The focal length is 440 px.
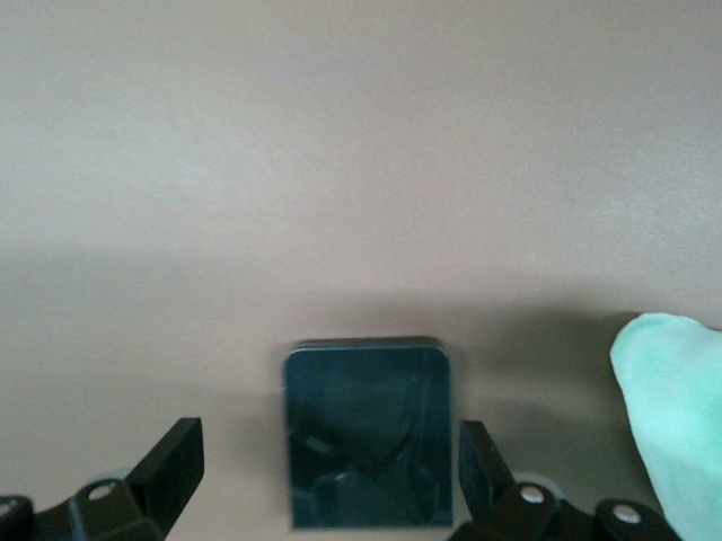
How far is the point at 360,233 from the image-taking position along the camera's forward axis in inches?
7.63

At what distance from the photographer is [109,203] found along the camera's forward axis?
0.197m

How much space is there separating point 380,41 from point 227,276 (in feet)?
0.406

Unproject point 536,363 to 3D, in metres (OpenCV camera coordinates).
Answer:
(0.077, 0.041, 0.194)

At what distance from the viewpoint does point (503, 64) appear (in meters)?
0.187

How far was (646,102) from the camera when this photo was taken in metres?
0.185

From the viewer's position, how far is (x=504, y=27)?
0.610 ft

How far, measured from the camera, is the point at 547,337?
19.3 cm

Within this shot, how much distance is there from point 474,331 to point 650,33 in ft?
0.485

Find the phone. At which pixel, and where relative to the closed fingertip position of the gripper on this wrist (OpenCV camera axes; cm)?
[366, 434], offset (1.2, 1.1, 2.6)

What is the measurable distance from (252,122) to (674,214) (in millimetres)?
189

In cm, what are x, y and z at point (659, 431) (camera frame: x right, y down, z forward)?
(10.2, 5.5, 14.9)

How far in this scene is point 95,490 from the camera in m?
0.106

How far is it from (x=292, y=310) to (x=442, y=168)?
0.301 feet

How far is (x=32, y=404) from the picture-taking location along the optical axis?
20.4cm
